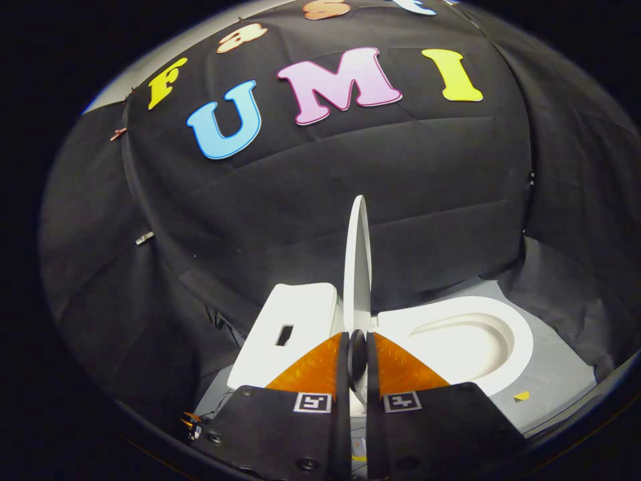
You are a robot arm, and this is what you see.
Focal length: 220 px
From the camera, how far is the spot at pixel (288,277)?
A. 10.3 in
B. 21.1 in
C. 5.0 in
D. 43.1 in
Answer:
D. 43.1 in
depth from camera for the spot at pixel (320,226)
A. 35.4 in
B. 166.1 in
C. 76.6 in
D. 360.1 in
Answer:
A. 35.4 in
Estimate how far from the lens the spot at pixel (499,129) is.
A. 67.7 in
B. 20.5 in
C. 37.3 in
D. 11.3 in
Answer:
B. 20.5 in
